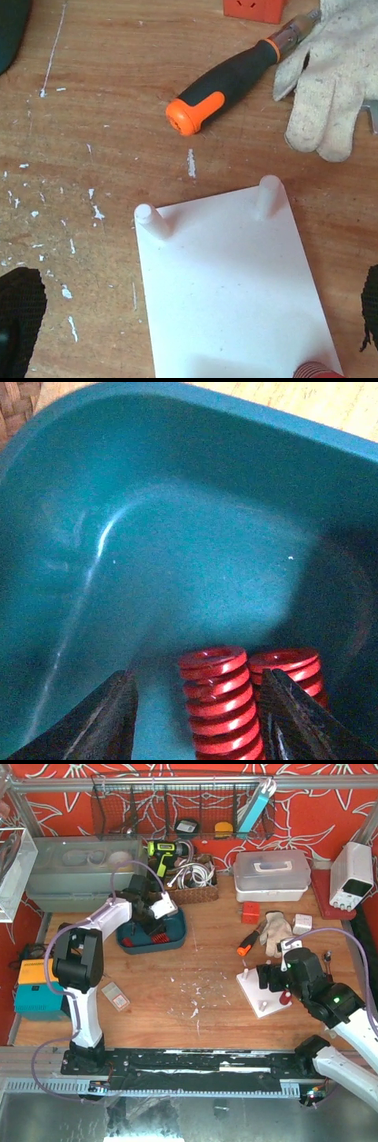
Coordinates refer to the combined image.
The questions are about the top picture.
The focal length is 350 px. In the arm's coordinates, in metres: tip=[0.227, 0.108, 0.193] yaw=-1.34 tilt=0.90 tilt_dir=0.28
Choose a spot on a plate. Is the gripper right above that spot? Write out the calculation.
Plate: pixel (230, 290)
Going straight down, the gripper lands at: (222, 306)
Error right in the picture ~ 0.006 m
Error up in the picture ~ 0.011 m
Picture right, in the arm's axes = (cos(yaw), sin(yaw)) = (cos(-1.34), sin(-1.34)) = (0.229, -0.973)
Picture up, in the arm's axes = (-sin(yaw), cos(yaw)) = (0.973, 0.229)
Move = error right * picture right + error up * picture up = 0.006 * (0.229, -0.973) + 0.011 * (0.973, 0.229) = (0.012, -0.003) m
New position = tip + move = (0.227, 0.108) + (0.012, -0.003) = (0.239, 0.105) m
Distance to move = sqrt(0.012**2 + (-0.003)**2) = 0.012 m
Lined up (within 0.02 m)? 0.012 < 0.02, so yes
